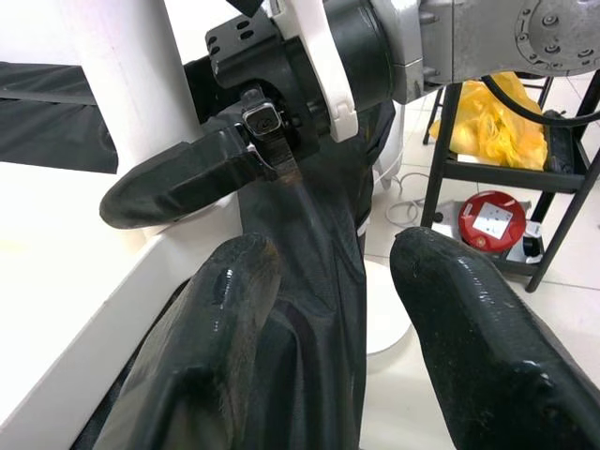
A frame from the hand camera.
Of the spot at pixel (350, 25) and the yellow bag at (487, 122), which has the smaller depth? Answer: The spot at pixel (350, 25) is closer to the camera.
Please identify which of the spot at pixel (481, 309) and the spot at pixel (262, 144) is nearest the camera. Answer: The spot at pixel (481, 309) sits closer.
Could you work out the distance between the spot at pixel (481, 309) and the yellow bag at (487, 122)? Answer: My estimate is 0.864 metres.
